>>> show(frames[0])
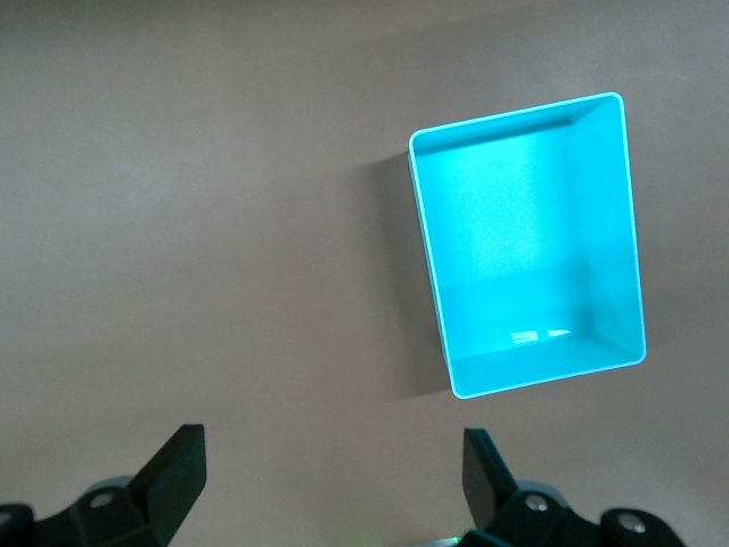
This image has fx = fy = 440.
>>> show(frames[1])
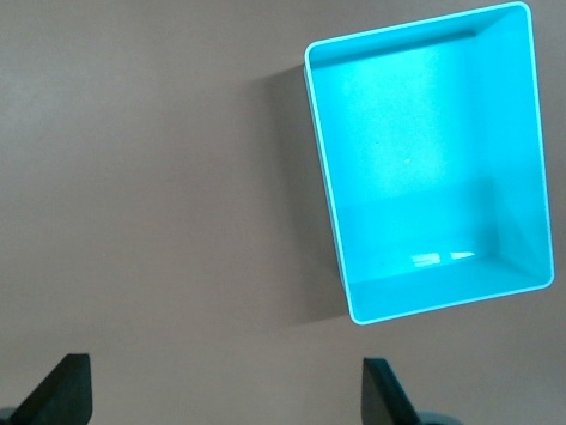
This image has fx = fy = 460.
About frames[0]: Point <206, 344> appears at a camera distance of 621 mm.
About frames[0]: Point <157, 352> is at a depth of 621 mm.
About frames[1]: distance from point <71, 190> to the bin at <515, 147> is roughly 560 mm
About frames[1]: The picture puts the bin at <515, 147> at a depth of 569 mm.
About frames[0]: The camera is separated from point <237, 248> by 600 mm.
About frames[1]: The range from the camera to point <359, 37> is 491 mm.
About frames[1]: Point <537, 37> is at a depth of 593 mm.
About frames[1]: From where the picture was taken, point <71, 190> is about 589 mm away.
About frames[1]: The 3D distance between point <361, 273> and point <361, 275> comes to 3 mm.
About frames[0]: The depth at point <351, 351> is 628 mm.
